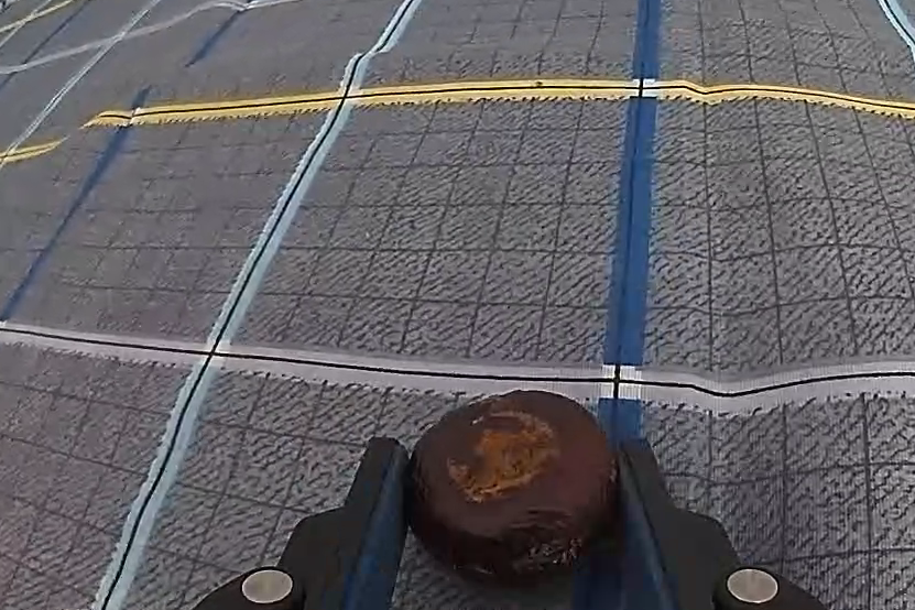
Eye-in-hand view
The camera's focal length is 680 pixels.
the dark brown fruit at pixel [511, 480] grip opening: 34 mm
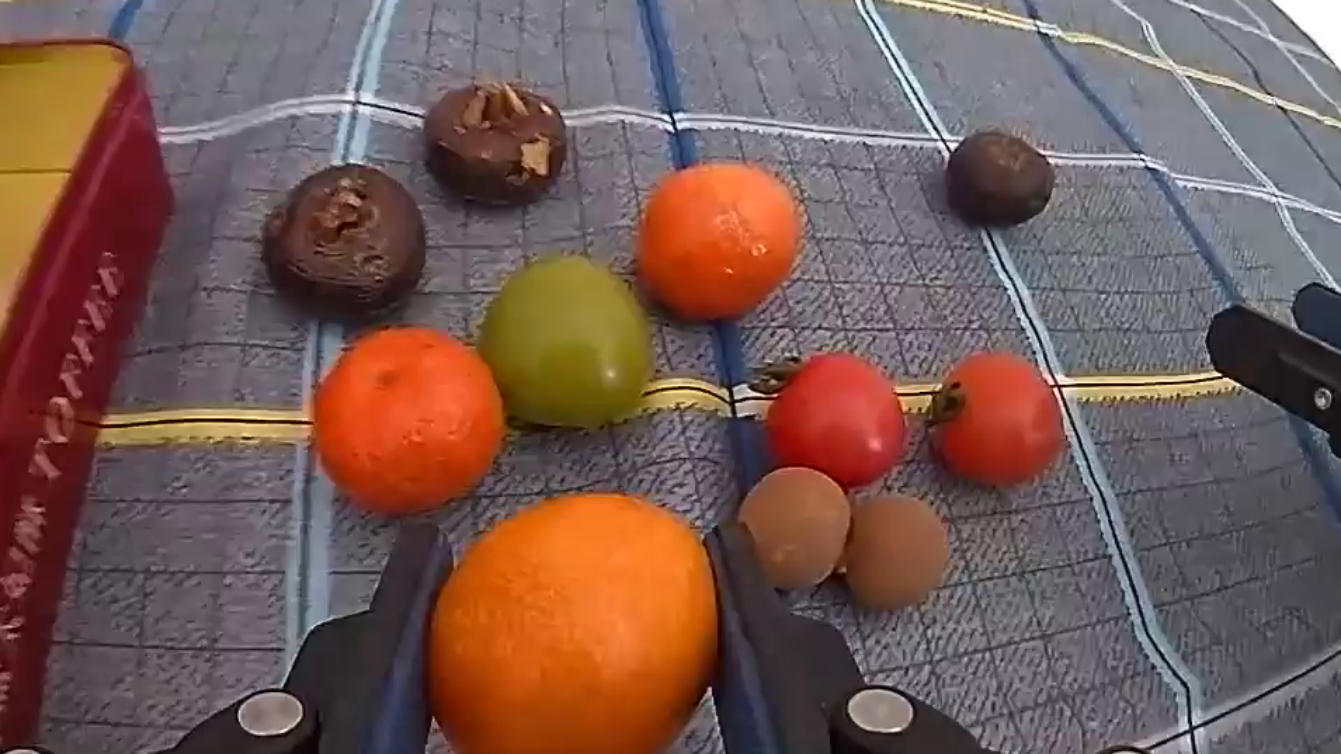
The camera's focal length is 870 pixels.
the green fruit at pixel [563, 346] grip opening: 36 mm
